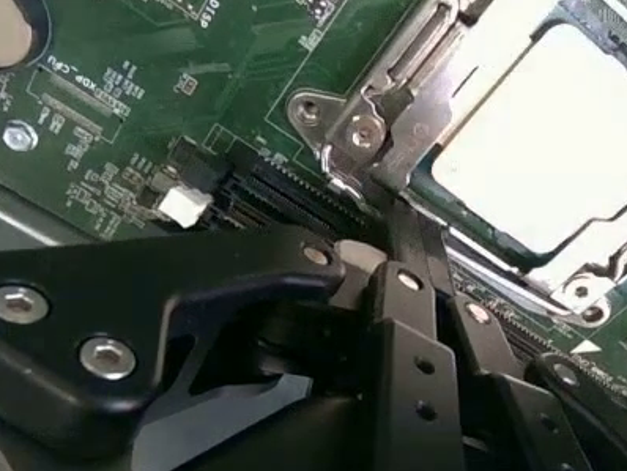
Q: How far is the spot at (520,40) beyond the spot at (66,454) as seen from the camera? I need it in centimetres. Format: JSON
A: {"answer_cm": 5.7}
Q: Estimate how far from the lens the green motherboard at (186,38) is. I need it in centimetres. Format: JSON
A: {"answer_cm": 14.1}
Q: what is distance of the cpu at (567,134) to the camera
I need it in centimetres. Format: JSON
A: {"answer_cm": 13.4}
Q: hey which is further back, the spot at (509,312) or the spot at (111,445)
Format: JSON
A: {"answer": "spot at (509,312)"}
